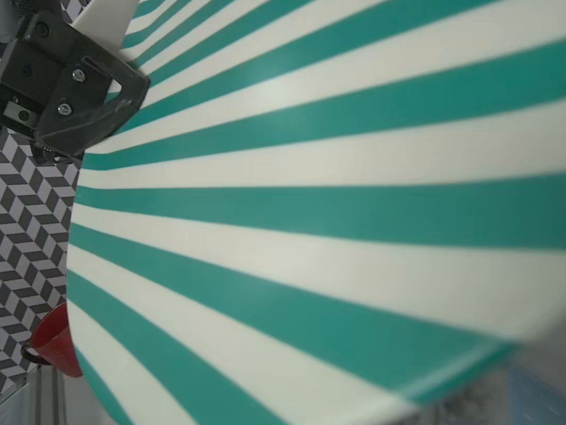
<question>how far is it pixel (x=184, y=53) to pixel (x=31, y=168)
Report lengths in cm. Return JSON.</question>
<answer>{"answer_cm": 57.2}</answer>
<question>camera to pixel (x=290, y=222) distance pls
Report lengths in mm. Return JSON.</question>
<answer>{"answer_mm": 70}</answer>
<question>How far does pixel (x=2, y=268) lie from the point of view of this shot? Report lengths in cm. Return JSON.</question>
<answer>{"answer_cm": 55.7}</answer>
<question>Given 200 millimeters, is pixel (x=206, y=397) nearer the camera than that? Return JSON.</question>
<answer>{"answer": true}</answer>
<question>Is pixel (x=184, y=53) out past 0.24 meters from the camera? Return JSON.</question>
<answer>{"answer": false}</answer>
